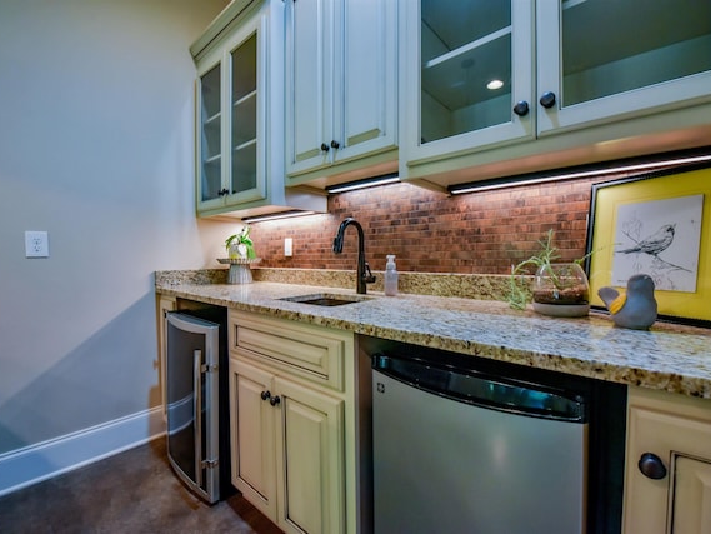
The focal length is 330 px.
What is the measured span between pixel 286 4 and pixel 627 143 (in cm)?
165

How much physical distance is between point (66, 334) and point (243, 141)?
1379mm

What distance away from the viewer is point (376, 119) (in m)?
1.28

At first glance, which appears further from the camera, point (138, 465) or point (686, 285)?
point (138, 465)

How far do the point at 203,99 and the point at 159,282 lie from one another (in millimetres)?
1207

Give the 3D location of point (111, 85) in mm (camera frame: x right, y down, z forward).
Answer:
(-1361, -1014, 1875)

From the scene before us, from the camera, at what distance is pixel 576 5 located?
89cm

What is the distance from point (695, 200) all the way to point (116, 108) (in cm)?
256

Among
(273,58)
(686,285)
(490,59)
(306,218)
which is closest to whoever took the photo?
(686,285)

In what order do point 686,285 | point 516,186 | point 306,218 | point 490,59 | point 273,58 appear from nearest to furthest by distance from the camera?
point 686,285 < point 490,59 < point 516,186 < point 273,58 < point 306,218

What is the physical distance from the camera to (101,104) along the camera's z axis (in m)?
1.84

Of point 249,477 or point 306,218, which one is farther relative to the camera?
point 306,218

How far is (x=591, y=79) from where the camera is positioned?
877 millimetres

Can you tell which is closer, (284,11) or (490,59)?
(490,59)

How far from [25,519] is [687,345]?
2.34m

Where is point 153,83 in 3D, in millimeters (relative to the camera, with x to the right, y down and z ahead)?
(-1218, -1107, 2015)

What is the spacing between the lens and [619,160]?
3.36ft

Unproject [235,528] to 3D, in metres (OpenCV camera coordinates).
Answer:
(-0.47, 1.03, 1.31)

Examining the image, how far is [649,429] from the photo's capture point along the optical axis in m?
0.55

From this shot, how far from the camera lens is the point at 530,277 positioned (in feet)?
3.99

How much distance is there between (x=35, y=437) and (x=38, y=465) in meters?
0.14

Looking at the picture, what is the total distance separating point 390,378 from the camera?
0.89 m

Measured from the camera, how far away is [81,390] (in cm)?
180
